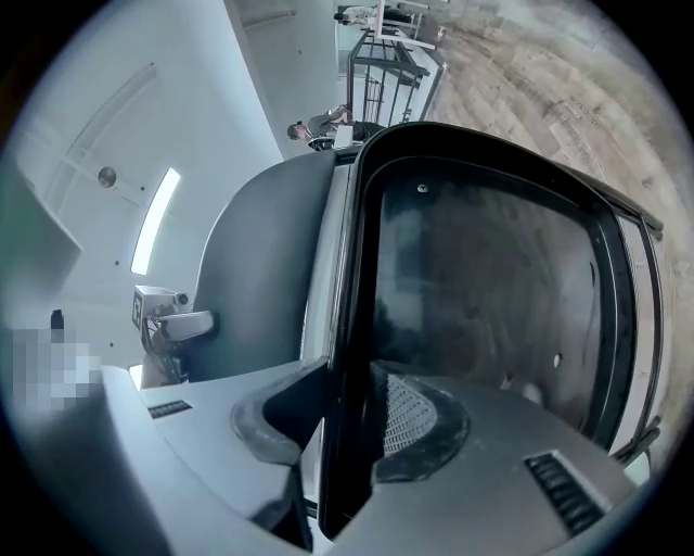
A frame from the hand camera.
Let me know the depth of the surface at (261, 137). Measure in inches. 76.0 in
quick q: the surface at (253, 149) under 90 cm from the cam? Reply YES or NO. NO
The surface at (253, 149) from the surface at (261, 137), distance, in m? 0.344 m
